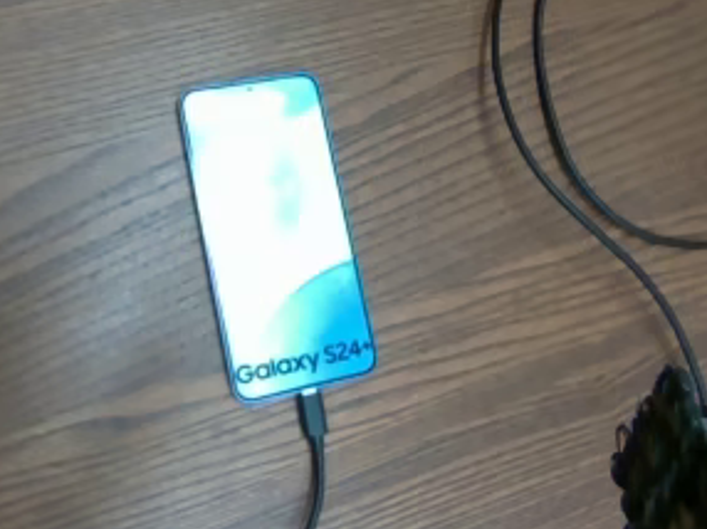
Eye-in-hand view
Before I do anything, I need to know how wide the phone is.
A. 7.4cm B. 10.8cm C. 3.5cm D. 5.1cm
A
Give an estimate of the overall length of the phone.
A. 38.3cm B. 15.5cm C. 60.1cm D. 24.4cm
B
